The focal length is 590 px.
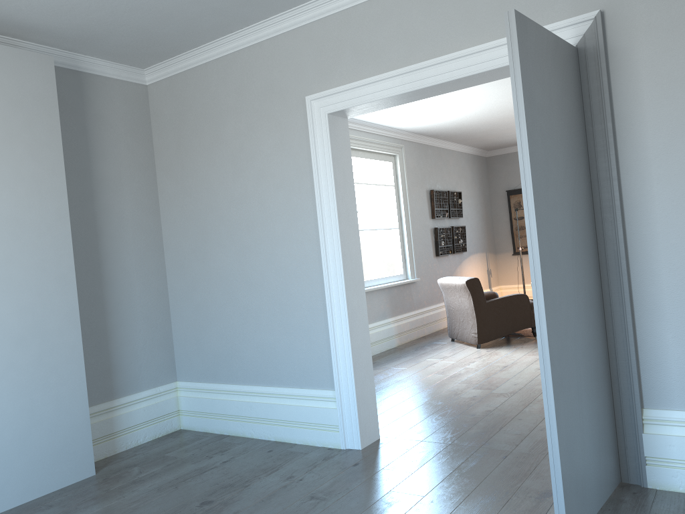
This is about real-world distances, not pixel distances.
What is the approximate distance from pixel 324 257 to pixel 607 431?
5.96 ft

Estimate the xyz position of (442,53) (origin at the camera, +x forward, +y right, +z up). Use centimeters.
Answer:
(320, 54, 108)

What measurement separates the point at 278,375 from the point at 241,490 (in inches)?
37.3

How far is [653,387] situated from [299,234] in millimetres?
2160

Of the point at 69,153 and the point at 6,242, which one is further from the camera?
the point at 69,153

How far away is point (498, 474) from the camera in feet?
9.96

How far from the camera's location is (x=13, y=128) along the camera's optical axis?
3.43 metres

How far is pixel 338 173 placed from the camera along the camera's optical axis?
3676 millimetres

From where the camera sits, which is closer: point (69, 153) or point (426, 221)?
point (69, 153)

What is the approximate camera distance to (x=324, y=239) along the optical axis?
368 centimetres

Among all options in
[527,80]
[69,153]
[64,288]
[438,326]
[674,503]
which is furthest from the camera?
[438,326]

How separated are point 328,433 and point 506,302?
11.7 ft

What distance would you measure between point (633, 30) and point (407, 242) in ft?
17.2

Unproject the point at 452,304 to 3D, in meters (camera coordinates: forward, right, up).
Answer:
(7.07, 1.31, -0.62)

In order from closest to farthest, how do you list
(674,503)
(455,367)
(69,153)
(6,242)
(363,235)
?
1. (674,503)
2. (6,242)
3. (69,153)
4. (455,367)
5. (363,235)

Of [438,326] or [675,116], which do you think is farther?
[438,326]

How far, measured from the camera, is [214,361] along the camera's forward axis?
4.34 meters

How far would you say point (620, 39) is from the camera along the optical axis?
2711 mm

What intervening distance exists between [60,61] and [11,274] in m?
1.54

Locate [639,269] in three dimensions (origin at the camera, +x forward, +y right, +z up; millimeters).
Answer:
(2721, 1361, -74)

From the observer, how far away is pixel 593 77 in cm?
277

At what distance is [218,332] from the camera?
4.30m

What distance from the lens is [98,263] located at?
411 cm
